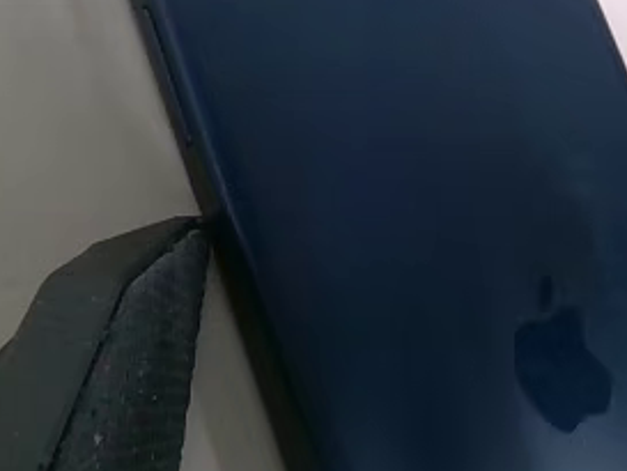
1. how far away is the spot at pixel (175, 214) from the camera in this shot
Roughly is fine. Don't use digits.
Eleven centimetres
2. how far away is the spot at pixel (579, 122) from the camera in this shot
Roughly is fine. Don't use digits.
Thirteen centimetres
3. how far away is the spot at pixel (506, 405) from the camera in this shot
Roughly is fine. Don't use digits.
Eleven centimetres
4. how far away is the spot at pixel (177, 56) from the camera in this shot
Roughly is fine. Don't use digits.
Ten centimetres
